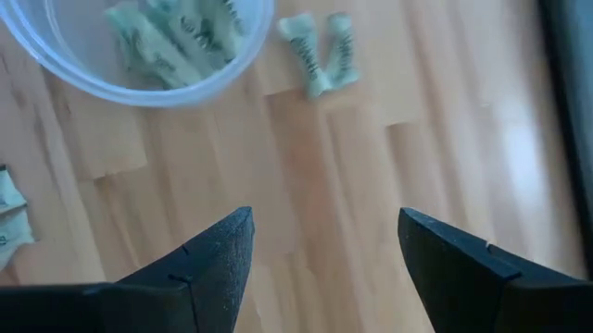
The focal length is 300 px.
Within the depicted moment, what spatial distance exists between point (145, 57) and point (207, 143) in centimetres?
6.5

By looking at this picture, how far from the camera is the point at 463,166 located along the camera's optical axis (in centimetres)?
26.7

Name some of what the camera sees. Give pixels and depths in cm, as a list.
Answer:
- worktop (372,158): 24.4 cm

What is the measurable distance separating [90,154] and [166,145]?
46mm

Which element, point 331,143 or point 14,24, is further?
point 331,143

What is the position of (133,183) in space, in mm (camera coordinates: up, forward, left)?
(-11, 199, 113)

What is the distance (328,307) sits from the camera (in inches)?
9.28

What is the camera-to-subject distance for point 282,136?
225 mm

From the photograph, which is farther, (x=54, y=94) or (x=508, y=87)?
(x=508, y=87)

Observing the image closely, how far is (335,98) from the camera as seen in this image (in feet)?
0.773

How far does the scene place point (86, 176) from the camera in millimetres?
192

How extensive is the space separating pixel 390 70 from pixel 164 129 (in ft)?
0.593

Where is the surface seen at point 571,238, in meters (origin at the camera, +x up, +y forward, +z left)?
(-0.072, 0.302, -0.272)

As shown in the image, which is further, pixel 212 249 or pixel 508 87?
pixel 508 87

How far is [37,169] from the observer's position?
0.185m

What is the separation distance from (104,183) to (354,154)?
0.585 feet

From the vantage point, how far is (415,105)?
0.254m

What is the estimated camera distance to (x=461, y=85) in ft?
0.873
